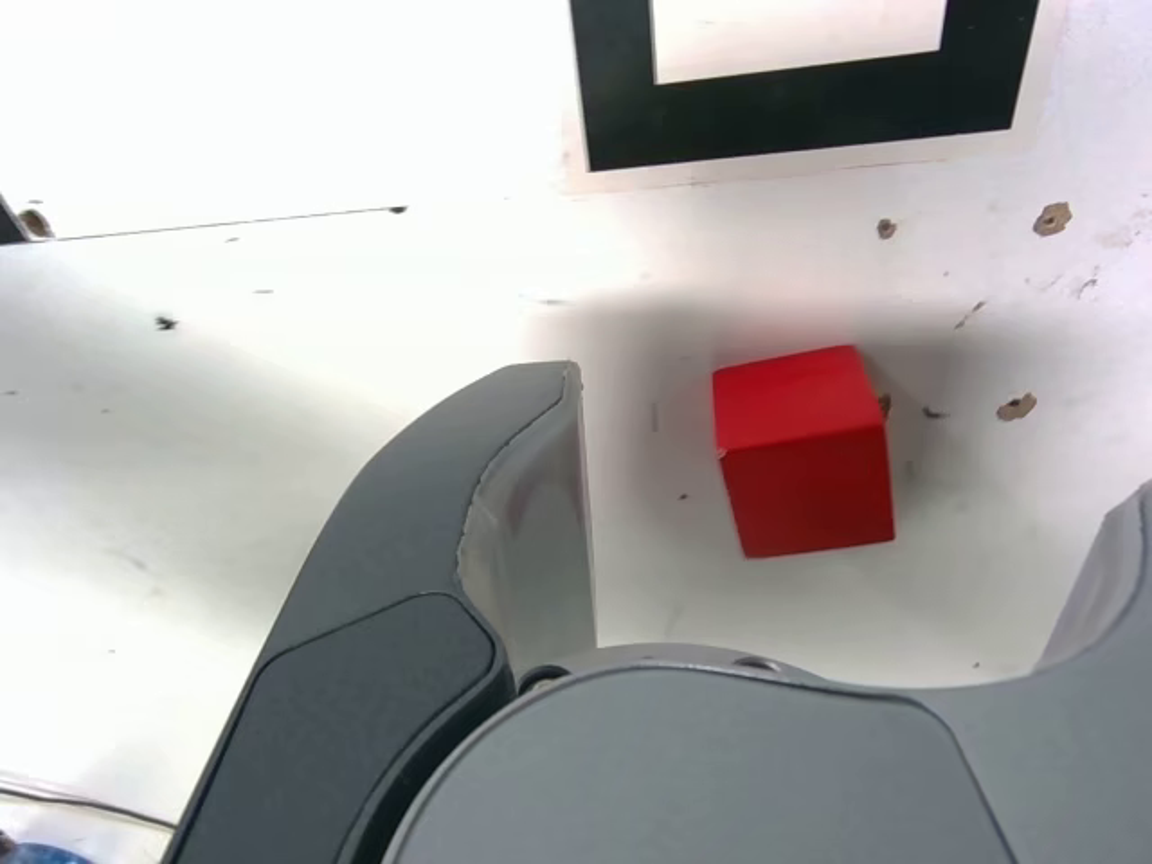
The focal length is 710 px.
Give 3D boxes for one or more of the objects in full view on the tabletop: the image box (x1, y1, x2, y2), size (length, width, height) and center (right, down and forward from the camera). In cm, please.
- red cube: [713, 346, 895, 558], [3.9, 3.9, 4.0], [6.1, 0.4, 19.4] cm

